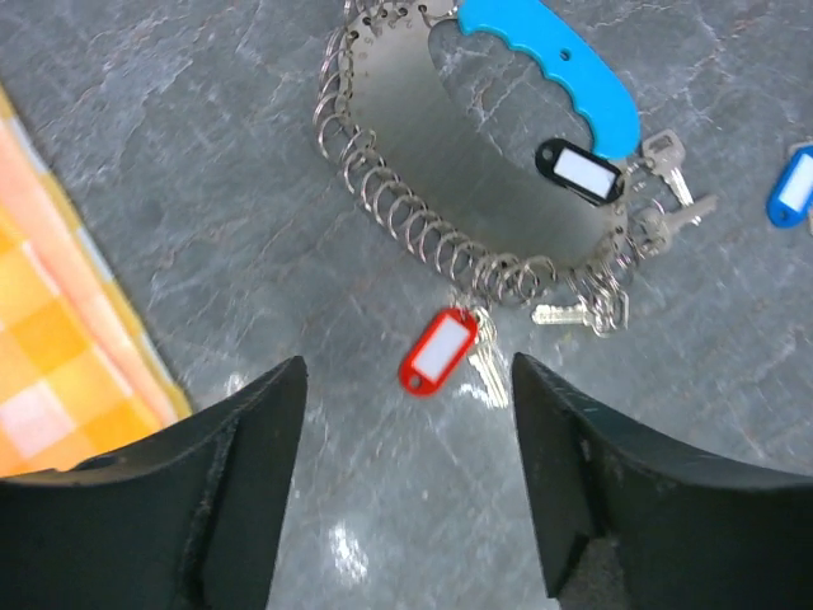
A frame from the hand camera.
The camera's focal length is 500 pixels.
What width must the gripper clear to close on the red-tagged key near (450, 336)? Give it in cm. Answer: Close to 2.1 cm.
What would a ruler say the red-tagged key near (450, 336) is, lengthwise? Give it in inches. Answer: That's around 1.9 in.
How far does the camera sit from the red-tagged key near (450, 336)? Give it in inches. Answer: About 9.6 in.
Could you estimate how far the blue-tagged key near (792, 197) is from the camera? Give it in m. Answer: Looks like 0.271 m.
